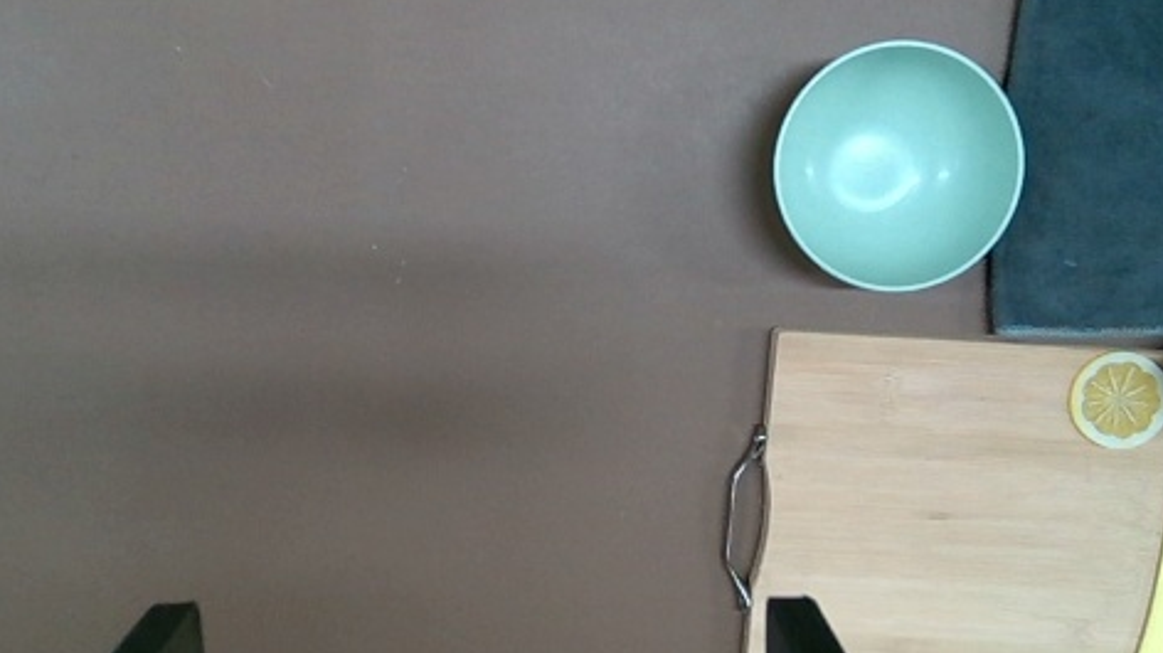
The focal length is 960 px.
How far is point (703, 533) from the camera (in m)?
0.581
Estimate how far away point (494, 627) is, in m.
0.590
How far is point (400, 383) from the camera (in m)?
0.575
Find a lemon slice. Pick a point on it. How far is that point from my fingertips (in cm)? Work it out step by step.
Where the fingertips would meet: pixel (487, 614), depth: about 16.4 cm
Lemon slice: pixel (1122, 397), depth: about 55.5 cm
Forward = object depth - fingertip depth = 55.5 - 16.4 = 39.1 cm
Right of the fingertips: about 34.6 cm
Down from the fingertips: about 1.7 cm
Total distance = sqrt(forward^2 + right^2 + down^2) = sqrt(39.1^2 + 34.6^2 + 1.7^2) = 52.2 cm
